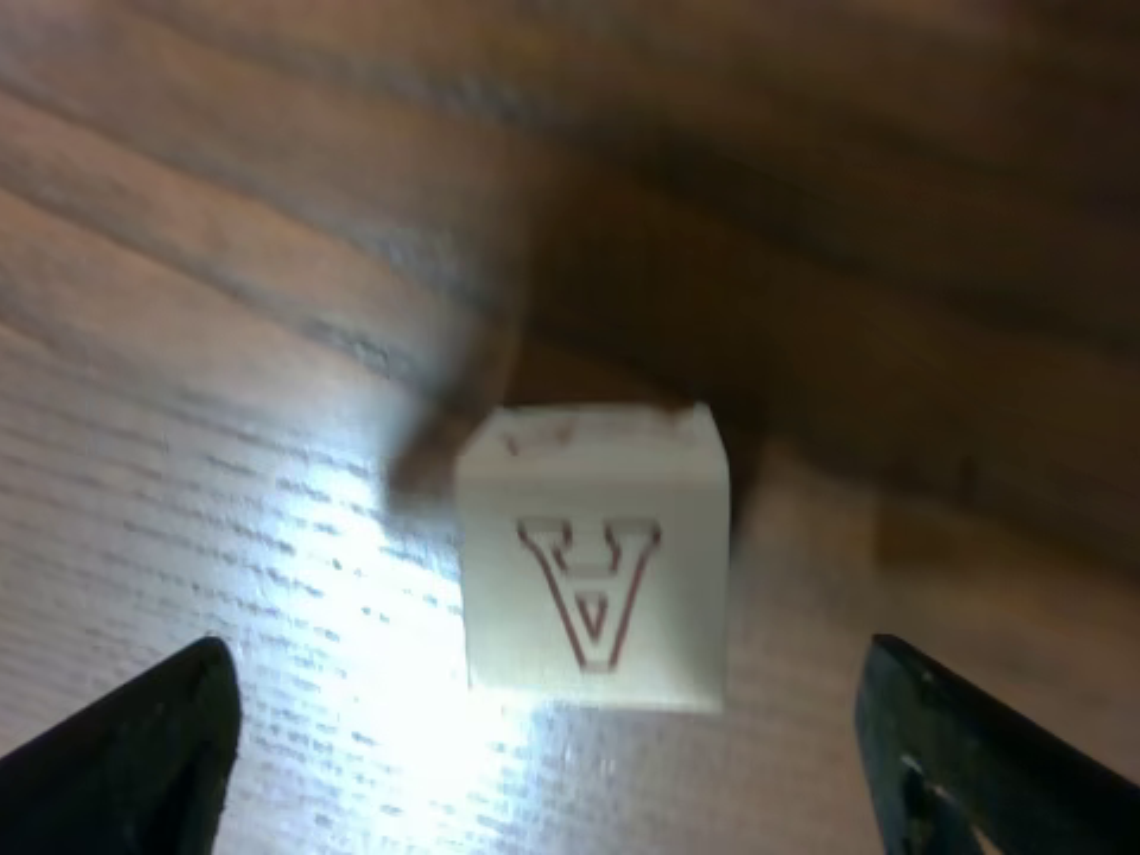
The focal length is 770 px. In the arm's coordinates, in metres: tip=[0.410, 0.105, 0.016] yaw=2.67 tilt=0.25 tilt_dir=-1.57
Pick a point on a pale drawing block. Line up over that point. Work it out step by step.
Pale drawing block: at (592, 483)
Where the gripper would land: (532, 707)
Offset right in the image ~ 0.007 m
Offset up in the image ~ 0.030 m
Image right, in the arm's axes = (cos(yaw), sin(yaw)) = (cos(2.67), sin(2.67)) = (-0.891, 0.454)
Image up, in the arm's axes = (-sin(yaw), cos(yaw)) = (-0.454, -0.891)
Move = offset right * image right + offset up * image up = 0.007 * (-0.891, 0.454) + 0.030 * (-0.454, -0.891) = (-0.020, -0.024) m
Target = tip + move = (0.410, 0.105) + (-0.020, -0.024) = (0.390, 0.081) m
Distance to move = sqrt((-0.020)**2 + (-0.024)**2) = 0.031 m
Lined up to begin with (within 0.02 m)? 0.031 >= 0.02, so no
